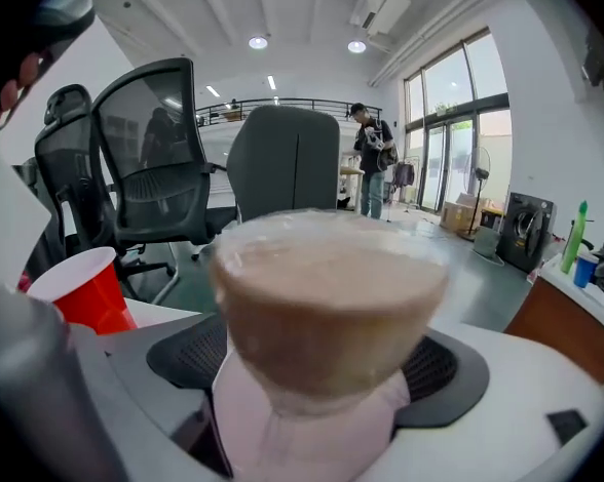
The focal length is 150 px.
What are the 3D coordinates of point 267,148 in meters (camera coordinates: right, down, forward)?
(-0.108, -0.283, 0.428)

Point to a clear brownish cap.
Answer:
(327, 305)

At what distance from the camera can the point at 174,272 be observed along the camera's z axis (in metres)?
0.89

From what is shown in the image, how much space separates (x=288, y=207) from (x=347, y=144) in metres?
5.10

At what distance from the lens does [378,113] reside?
12.480ft

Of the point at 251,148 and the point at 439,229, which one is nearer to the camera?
the point at 251,148

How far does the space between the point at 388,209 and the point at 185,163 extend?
11.404ft

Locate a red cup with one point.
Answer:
(86, 288)

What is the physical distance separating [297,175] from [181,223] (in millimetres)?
422

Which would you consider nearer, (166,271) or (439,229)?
(166,271)

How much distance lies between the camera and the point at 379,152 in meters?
1.42

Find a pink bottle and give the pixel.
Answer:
[311, 428]

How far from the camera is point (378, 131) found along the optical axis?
1.35 metres

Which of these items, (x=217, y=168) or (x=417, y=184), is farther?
(x=417, y=184)

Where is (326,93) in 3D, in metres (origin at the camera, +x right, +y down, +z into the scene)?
(0.672, -4.440, 3.565)

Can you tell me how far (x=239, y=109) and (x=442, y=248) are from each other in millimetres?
5849

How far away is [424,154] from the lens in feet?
9.62

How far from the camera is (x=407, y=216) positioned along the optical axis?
2.54 meters

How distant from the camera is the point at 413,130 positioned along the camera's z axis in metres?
3.12

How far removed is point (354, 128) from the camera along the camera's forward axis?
391.9 centimetres
